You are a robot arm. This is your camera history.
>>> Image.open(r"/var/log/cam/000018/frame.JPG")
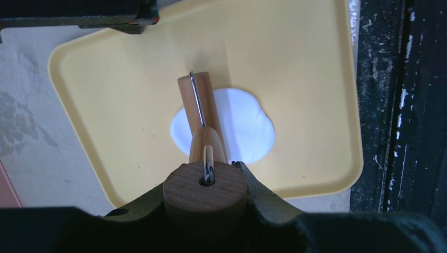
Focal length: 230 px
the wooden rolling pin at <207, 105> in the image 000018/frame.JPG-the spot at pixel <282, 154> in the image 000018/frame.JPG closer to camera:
the wooden rolling pin at <207, 105> in the image 000018/frame.JPG
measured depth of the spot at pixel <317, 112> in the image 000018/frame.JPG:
228mm
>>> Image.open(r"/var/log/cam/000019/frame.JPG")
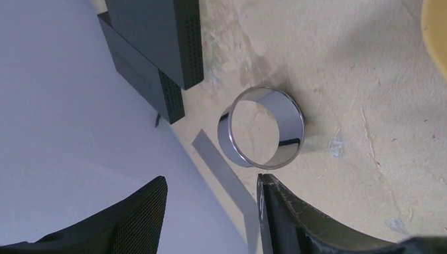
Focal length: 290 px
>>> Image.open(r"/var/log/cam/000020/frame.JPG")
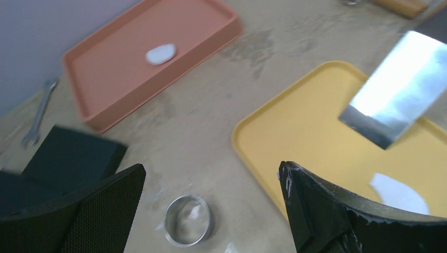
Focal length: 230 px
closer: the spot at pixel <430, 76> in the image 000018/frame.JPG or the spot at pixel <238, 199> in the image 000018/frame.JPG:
the spot at pixel <238, 199> in the image 000018/frame.JPG
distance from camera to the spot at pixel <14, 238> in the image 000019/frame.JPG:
415mm
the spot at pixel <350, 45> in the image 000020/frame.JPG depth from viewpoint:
376mm
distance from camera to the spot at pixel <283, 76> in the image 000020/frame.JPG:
379mm
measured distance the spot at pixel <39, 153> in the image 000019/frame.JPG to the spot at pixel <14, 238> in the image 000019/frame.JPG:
125mm
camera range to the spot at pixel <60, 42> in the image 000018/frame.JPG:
247mm
